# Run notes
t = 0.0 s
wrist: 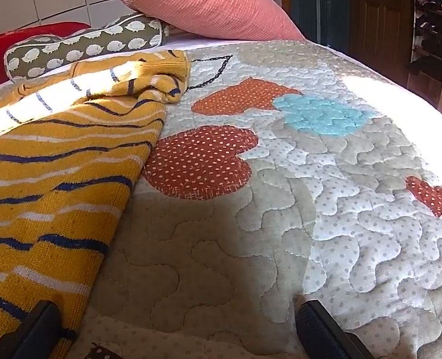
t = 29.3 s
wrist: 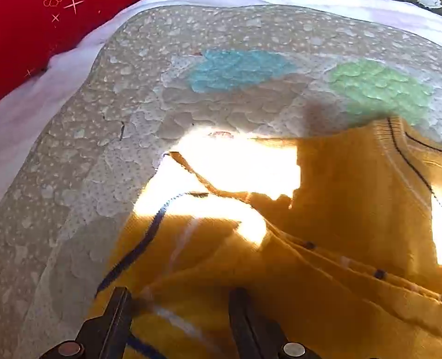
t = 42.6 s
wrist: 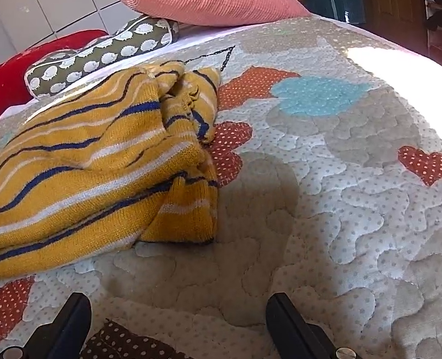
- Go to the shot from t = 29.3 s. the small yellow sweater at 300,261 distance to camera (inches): 4.7
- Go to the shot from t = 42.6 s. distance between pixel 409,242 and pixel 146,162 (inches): 5.4
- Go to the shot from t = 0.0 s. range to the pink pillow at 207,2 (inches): 19.7
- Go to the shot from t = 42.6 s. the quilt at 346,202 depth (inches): 5.7
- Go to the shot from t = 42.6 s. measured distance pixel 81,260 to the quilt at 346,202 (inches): 6.3
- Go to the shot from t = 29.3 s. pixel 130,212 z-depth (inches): 7.2
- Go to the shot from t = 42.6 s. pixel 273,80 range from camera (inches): 11.4
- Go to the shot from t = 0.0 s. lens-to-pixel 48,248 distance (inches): 4.4
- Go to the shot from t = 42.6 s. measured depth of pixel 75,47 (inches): 38.6
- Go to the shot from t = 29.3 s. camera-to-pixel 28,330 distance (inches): 5.6
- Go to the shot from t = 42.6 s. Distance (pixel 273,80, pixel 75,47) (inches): 41.0
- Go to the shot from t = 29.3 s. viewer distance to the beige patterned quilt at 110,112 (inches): 9.8
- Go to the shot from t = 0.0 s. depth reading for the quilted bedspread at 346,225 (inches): 5.3
